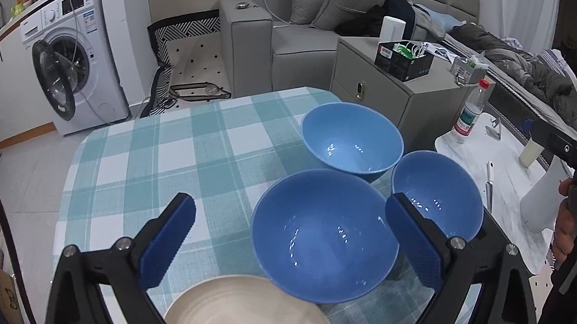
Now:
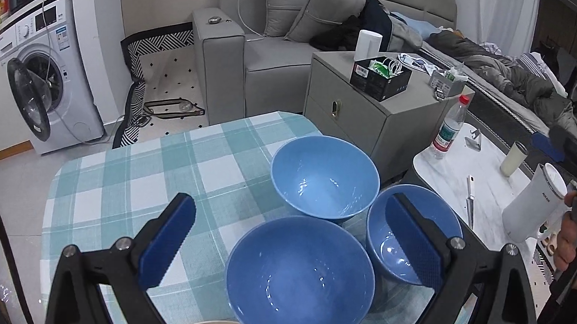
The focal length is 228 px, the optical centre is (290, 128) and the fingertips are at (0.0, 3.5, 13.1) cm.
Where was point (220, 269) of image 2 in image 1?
[244, 227]
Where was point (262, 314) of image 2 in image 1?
[283, 266]
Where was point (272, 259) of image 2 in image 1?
[297, 214]
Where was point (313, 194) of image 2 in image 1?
[340, 158]
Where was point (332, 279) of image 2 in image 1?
[356, 235]
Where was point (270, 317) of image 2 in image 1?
[291, 269]
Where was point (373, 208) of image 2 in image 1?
[398, 168]
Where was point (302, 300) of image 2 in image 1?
[323, 256]
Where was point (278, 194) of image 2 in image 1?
[308, 151]
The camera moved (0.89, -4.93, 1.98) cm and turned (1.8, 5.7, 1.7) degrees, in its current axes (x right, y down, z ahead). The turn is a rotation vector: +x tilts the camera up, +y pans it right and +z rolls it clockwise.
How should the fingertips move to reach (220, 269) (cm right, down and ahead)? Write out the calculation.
Match in image 1: (244, 227)
Lens distortion: too large to triangulate
Depth by eye ≈ 27.6 cm
Right of the camera ≈ -10.3 cm
Down from the camera ≈ 20.7 cm
Offset = (right, down, depth) - fingertips = (-10.3, 20.7, 27.6) - (0.0, 3.5, 13.1) = (-10.3, 17.2, 14.5) cm
Between the fingers? no
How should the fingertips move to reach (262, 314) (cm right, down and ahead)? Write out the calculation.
Match in image 1: (283, 266)
Lens distortion: too large to triangulate
Depth by eye ≈ 20.2 cm
Right of the camera ≈ -3.4 cm
Down from the camera ≈ 22.2 cm
Offset = (right, down, depth) - fingertips = (-3.4, 22.2, 20.2) - (0.0, 3.5, 13.1) = (-3.4, 18.7, 7.1) cm
Between the fingers? no
